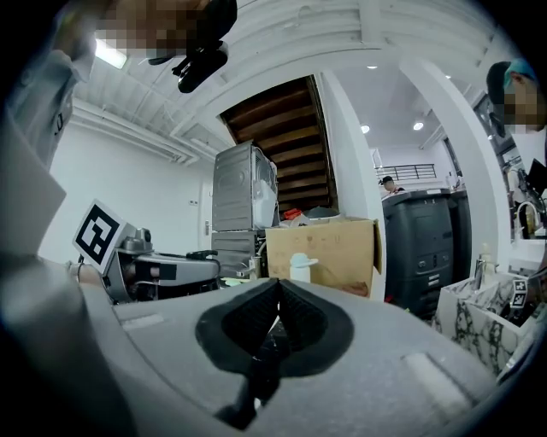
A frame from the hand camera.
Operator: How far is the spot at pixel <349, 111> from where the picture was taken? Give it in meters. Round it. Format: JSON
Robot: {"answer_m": 0.7}
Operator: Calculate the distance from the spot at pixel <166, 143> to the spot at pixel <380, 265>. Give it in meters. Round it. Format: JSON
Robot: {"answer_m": 2.8}
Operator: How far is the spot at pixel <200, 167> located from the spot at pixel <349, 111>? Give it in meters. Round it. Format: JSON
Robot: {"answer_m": 3.0}
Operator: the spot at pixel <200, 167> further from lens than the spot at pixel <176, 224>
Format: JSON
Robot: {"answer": true}
